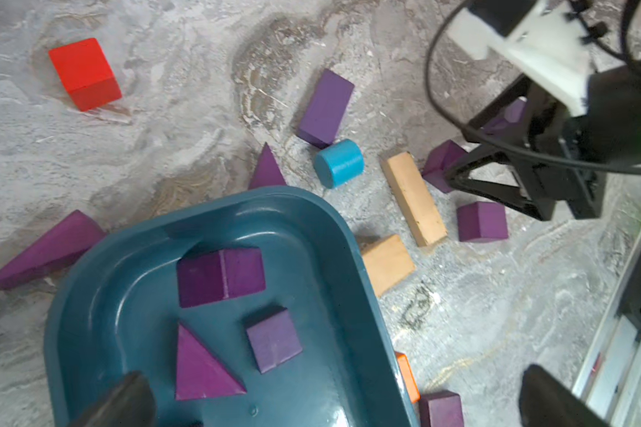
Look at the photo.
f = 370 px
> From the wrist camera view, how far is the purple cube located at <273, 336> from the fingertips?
About 16.2 cm.
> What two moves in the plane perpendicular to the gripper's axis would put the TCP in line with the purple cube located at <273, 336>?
Left 4.1 cm, then down 11.1 cm.
